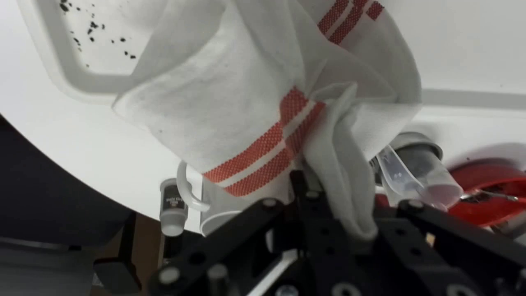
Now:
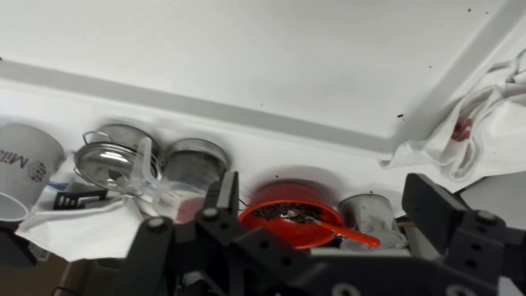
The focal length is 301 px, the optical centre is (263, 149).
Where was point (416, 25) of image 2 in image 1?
out of view
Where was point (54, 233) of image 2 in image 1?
hidden
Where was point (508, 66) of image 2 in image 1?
out of view
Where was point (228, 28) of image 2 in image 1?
[512, 10]
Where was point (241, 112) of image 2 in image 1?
[478, 96]
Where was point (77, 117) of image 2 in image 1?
hidden
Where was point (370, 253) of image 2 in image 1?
on the gripper
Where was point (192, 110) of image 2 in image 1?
[437, 102]
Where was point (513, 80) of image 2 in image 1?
out of view
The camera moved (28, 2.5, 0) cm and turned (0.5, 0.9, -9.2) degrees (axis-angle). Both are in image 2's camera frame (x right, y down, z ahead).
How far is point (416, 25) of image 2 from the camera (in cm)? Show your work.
In image 1: out of view, so can't triangulate
Depth by eye ≈ 28.0 cm
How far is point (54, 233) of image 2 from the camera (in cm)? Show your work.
In image 1: hidden, so can't triangulate
Depth by eye ≈ 47.4 cm
